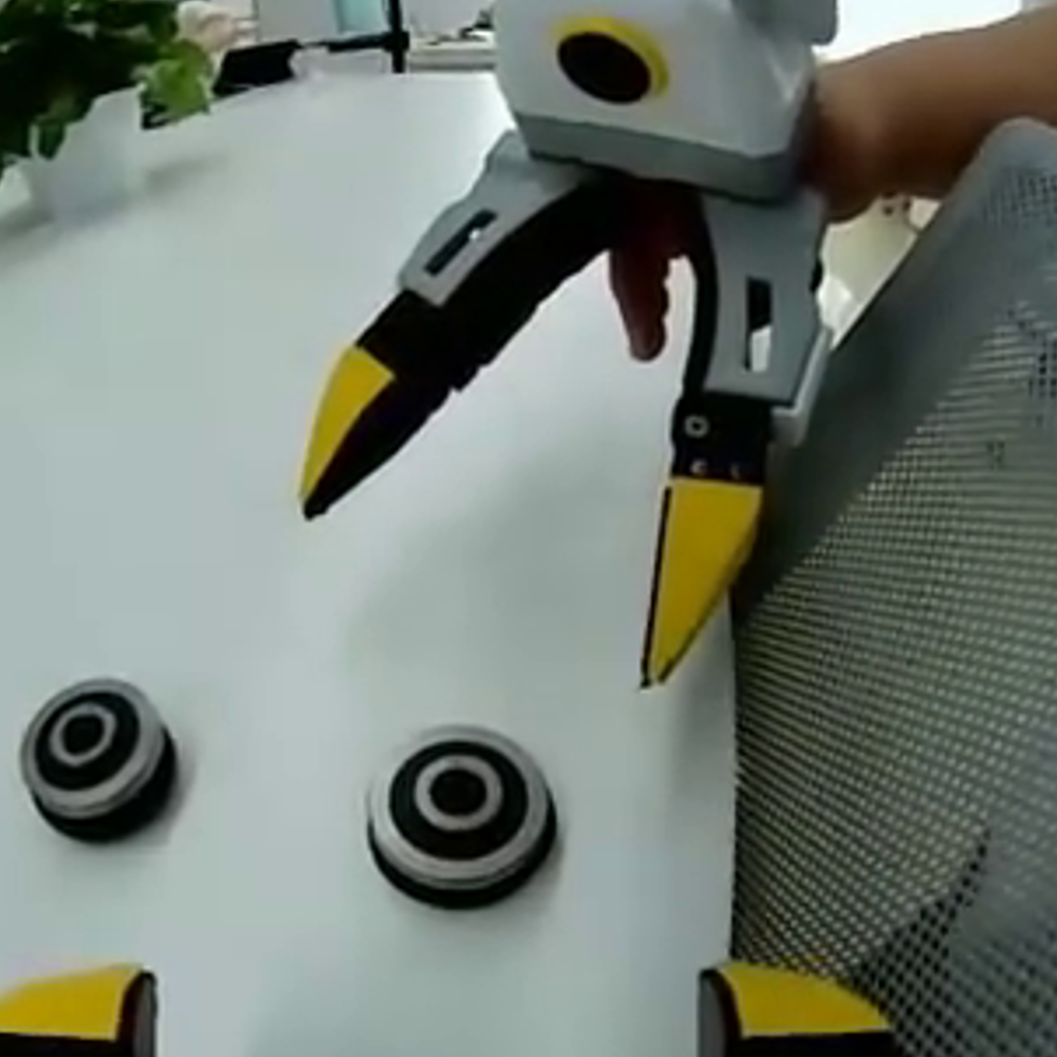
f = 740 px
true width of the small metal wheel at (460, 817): 4.4 centimeters.
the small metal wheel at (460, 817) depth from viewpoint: 16.2 centimeters.
